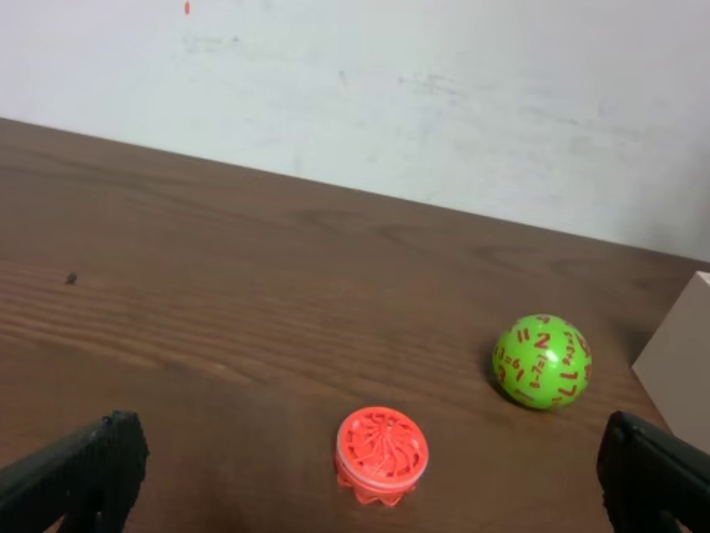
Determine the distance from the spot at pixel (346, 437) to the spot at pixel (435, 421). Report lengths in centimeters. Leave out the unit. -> 7.9
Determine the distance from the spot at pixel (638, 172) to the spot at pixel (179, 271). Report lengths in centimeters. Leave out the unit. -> 53.6
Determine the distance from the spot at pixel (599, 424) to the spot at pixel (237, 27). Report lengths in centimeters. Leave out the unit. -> 49.9
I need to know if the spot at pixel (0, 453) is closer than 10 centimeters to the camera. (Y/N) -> N
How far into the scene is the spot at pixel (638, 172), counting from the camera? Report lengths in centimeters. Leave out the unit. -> 57.7
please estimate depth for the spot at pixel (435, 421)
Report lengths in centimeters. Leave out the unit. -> 31.9
